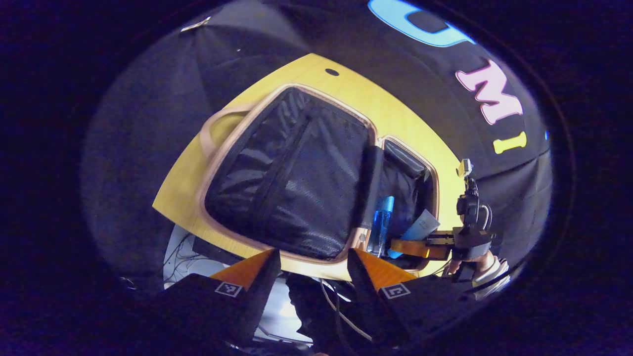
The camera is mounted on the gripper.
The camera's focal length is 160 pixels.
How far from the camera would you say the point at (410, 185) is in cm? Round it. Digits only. 39
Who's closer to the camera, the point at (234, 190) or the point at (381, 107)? point at (234, 190)
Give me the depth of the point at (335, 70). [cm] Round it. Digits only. 49
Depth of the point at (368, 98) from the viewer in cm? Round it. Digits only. 49
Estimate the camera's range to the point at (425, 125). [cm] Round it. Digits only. 62
